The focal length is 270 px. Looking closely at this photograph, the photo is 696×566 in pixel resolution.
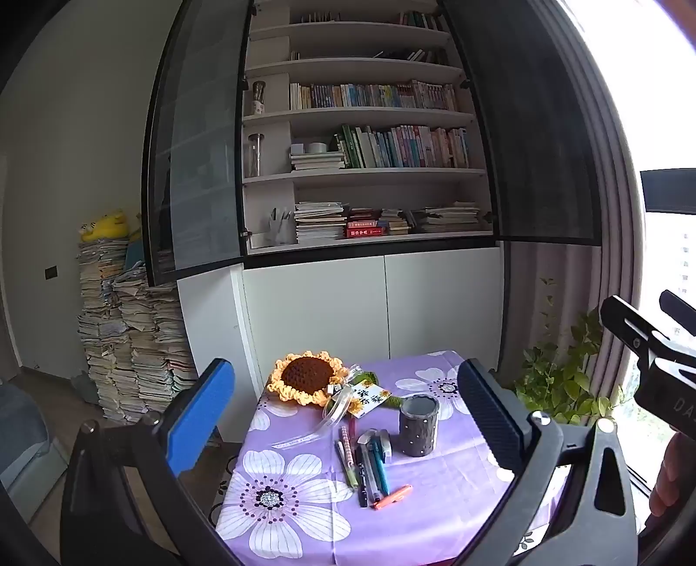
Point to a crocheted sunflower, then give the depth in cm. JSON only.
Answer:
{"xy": [307, 377], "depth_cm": 60.4}

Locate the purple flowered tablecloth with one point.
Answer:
[435, 514]

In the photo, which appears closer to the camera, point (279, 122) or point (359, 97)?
point (279, 122)

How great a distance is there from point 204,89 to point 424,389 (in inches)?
41.37

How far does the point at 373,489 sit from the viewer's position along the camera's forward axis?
12.92 inches

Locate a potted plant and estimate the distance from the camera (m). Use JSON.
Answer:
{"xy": [566, 375], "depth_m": 0.609}

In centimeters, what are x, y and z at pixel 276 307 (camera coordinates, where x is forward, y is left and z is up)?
(94.2, 26.6, -8.2)

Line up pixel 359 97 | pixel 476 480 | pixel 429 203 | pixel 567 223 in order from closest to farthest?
pixel 476 480 → pixel 567 223 → pixel 359 97 → pixel 429 203

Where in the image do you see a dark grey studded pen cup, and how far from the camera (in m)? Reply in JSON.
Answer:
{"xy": [419, 425], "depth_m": 0.381}

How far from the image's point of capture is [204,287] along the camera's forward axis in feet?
2.754

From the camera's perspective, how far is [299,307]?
3.118 feet

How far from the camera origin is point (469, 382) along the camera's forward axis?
0.097 metres

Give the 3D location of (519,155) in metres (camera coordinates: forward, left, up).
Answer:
(0.777, -0.647, 0.491)

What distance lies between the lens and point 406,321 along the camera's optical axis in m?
1.002

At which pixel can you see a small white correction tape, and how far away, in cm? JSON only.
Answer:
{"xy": [383, 442], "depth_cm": 41.9}

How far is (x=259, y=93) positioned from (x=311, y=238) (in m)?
0.665

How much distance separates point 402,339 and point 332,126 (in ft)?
3.085

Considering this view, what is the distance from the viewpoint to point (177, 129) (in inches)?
17.96

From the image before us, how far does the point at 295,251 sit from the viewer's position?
0.937 meters

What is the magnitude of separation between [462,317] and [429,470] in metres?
0.771

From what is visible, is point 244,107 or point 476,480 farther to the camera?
point 244,107

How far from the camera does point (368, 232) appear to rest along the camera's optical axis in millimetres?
953

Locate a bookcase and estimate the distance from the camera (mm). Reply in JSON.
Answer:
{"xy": [370, 131], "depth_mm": 1013}
